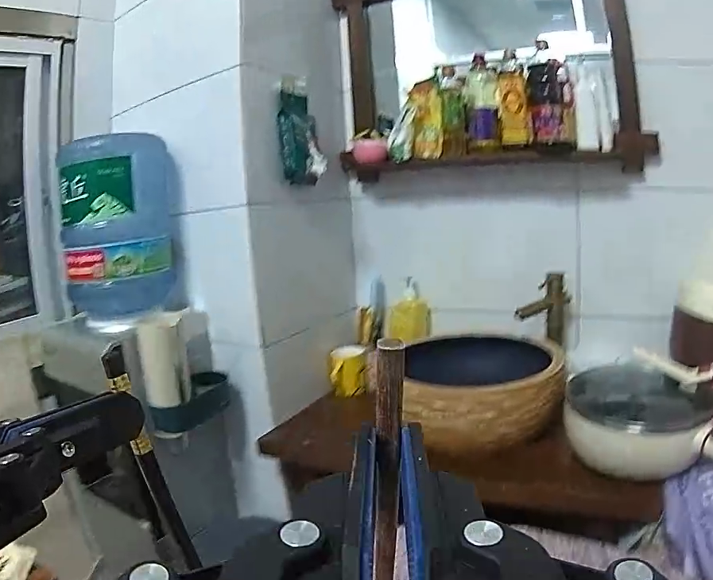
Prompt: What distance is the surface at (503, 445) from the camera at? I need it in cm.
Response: The surface at (503, 445) sits 82.0 cm from the camera.

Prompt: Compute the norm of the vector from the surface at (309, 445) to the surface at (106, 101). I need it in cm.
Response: The surface at (106, 101) lies at a distance from the surface at (309, 445) of about 104.7 cm.

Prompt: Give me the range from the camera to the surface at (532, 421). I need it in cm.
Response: The surface at (532, 421) appears at a camera distance of 81.7 cm.

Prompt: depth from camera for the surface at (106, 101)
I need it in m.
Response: In this image, the depth of the surface at (106, 101) is roughly 1.158 m.

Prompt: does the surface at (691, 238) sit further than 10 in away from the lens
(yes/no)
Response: Yes.

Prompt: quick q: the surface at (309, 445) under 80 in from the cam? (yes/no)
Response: Yes.

